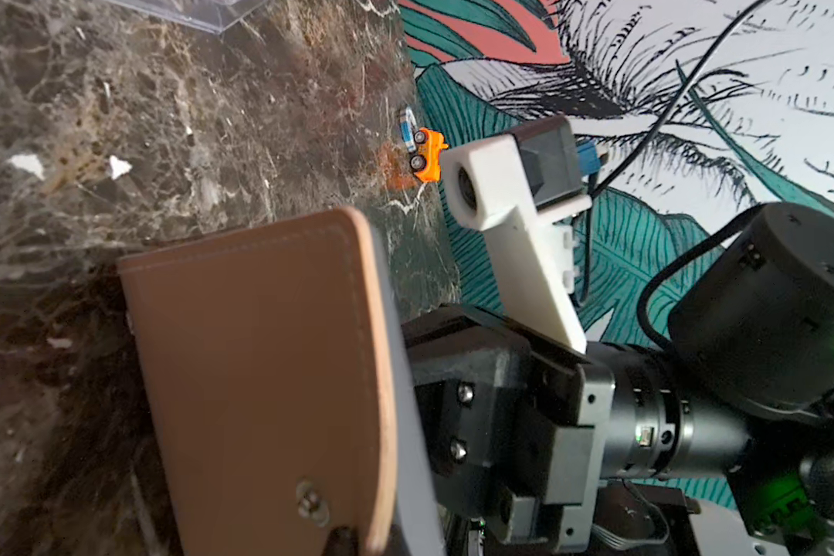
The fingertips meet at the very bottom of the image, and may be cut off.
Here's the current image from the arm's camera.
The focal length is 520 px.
* **left or right from the fingertips to the small orange toy:** Right.
* **remaining end effector advance to the small orange toy:** 0.401 metres.
